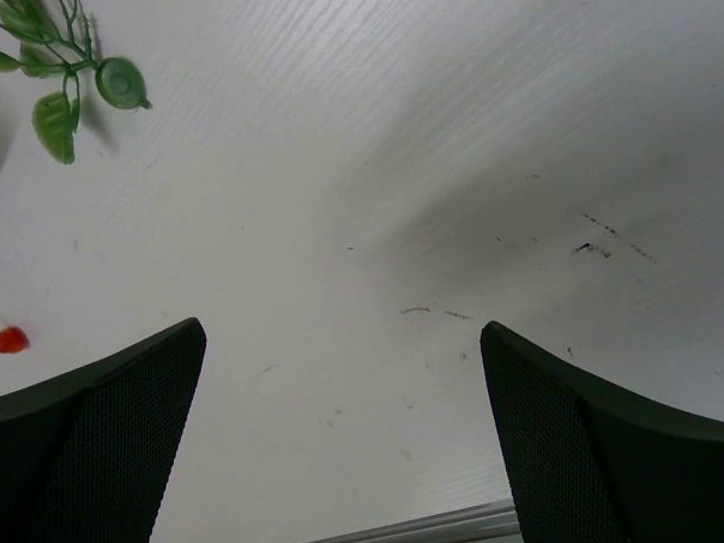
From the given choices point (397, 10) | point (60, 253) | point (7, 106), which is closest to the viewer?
point (397, 10)

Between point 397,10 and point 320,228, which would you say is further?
point 320,228

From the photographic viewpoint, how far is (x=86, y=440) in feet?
0.287

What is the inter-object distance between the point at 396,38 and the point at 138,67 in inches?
4.99

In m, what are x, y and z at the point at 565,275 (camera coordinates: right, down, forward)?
(0.088, 0.002, 0.204)

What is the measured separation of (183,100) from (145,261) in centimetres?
11.2

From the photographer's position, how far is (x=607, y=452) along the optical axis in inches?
2.89

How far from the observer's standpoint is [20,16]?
0.718ft

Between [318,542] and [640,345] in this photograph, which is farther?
[318,542]

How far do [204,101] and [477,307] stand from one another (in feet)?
0.532

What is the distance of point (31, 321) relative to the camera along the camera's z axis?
368mm

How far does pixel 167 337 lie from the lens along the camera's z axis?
12.6 centimetres

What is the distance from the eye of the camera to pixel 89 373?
9.9 centimetres

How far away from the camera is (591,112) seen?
6.68 inches

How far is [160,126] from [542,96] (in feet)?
0.587

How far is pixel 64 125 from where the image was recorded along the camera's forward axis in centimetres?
23.0

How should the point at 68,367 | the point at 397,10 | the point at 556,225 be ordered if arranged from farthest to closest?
the point at 68,367, the point at 556,225, the point at 397,10

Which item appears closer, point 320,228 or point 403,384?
point 320,228

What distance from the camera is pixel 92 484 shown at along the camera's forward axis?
0.090 m

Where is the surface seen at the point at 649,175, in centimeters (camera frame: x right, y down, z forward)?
(10.7, -3.6, 17.4)

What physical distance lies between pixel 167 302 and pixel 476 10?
24.3 centimetres

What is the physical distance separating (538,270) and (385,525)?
248mm

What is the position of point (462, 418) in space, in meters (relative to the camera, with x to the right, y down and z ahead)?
(0.057, 0.085, 0.268)
